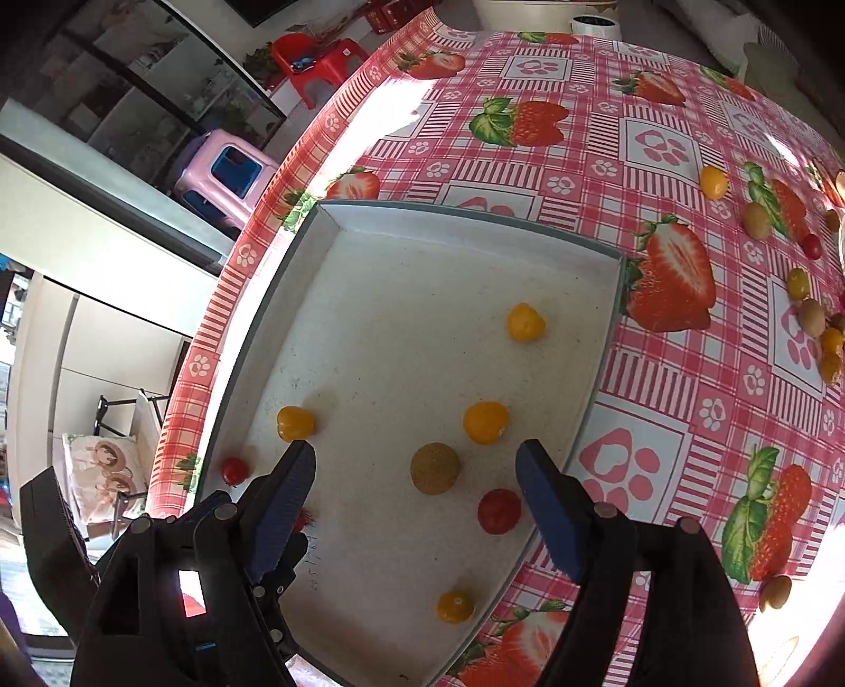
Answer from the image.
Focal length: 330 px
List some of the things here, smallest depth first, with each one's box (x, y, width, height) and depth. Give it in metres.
1. yellow tomato: [437, 591, 37, 33], 0.131 m
2. red tomato: [477, 488, 45, 47], 0.137 m
3. brown round fruit: [410, 442, 51, 54], 0.148 m
4. yellow tomato: [463, 402, 46, 42], 0.148 m
5. yellow tomato: [506, 303, 40, 39], 0.154 m
6. yellow tomato: [277, 406, 38, 36], 0.185 m
7. white shallow box: [201, 201, 423, 486], 0.188 m
8. red tomato: [221, 457, 29, 30], 0.203 m
9. pink plastic stool: [173, 129, 106, 109], 1.049 m

